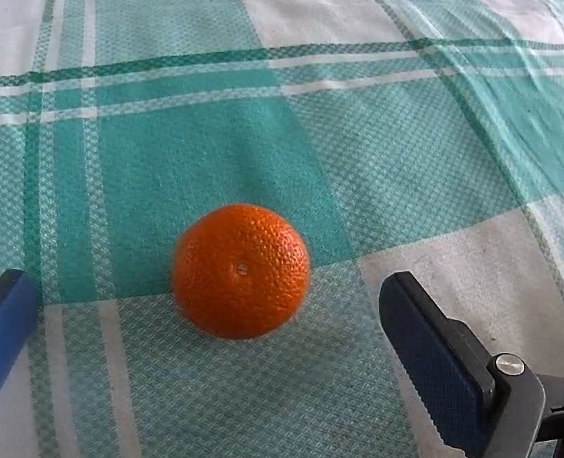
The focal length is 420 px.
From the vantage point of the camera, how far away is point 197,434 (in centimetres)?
10.1

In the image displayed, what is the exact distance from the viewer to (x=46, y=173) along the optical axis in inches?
4.90

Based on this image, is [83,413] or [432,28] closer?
[83,413]

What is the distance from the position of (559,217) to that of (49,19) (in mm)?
251

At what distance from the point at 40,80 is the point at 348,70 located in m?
0.131

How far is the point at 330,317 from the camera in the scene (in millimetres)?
122

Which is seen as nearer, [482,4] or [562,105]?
[562,105]

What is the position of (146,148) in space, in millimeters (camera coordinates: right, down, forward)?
(-46, -27, 137)

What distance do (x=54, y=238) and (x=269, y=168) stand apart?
0.074 meters

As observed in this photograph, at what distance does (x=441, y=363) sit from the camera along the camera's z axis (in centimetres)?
8.5

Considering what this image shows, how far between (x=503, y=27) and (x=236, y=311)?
24.7cm

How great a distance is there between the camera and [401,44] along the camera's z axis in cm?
19.0

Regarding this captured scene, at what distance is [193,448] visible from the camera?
9.9 centimetres

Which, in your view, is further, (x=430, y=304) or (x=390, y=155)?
(x=390, y=155)

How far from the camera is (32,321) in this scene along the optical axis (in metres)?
0.099

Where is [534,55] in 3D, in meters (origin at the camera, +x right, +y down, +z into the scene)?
(0.166, -0.099, 0.218)

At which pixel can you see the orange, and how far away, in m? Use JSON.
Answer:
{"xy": [241, 270], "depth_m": 0.097}

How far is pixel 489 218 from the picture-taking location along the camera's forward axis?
0.150m
